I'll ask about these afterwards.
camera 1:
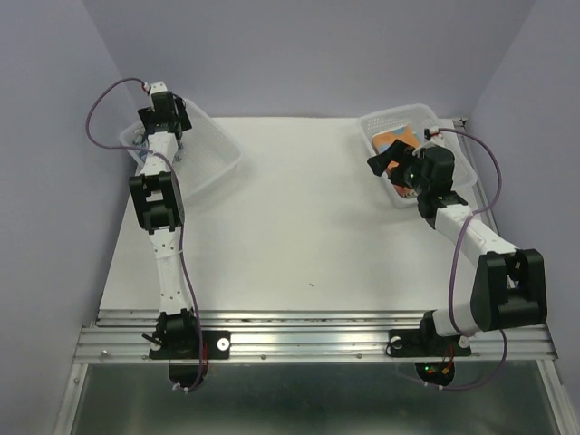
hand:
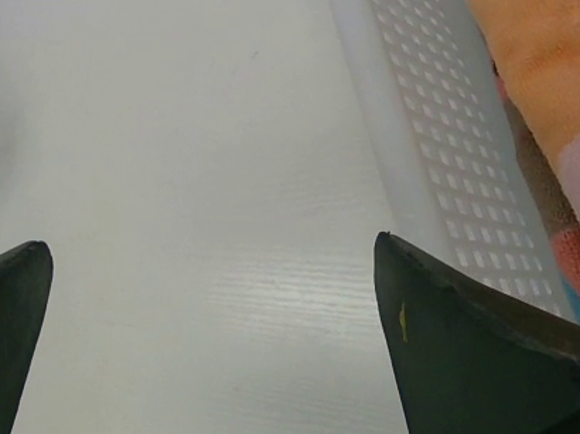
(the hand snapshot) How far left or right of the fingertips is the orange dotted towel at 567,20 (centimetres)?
right 12.4 centimetres

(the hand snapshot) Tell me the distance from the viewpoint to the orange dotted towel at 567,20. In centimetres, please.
19.4 centimetres

